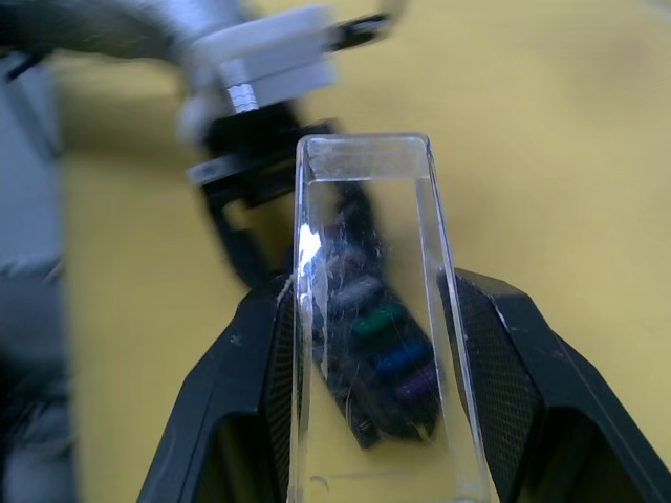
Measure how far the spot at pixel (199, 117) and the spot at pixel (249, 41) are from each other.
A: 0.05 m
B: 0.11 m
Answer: A
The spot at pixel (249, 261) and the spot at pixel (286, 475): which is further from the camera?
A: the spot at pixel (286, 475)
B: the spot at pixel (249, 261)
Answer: B
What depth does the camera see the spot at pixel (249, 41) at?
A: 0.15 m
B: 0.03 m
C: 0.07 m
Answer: A
